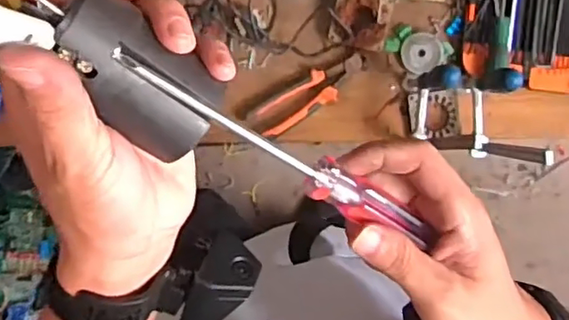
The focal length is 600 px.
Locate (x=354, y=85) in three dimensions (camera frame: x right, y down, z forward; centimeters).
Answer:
(10.4, -11.1, 88.1)

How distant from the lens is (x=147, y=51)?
237 mm

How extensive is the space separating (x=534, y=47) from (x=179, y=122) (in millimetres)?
778

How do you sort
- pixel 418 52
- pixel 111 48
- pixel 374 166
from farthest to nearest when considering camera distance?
pixel 418 52, pixel 374 166, pixel 111 48

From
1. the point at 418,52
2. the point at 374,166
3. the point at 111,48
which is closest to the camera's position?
the point at 111,48

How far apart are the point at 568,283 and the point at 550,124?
0.962 meters

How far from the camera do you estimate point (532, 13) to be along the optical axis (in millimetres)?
881

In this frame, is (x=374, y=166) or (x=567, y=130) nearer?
(x=374, y=166)

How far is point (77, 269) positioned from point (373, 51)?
64.6cm

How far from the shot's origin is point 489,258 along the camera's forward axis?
11.62 inches

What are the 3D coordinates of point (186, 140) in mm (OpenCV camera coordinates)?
(-40, -8, 256)

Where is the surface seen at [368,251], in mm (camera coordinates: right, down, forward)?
(40, 43, 282)

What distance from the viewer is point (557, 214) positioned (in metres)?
1.686

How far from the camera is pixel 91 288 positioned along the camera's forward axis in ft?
0.957

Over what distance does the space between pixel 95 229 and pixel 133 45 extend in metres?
0.080

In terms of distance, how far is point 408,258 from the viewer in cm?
28.3

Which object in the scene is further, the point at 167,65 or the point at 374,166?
the point at 374,166

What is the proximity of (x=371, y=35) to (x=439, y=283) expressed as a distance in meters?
0.617

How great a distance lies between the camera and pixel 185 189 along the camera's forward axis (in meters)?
0.300

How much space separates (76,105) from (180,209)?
0.095 meters

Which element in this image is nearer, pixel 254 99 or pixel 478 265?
pixel 478 265

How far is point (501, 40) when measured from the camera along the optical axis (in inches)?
34.50

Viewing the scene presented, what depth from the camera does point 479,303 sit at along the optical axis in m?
0.296
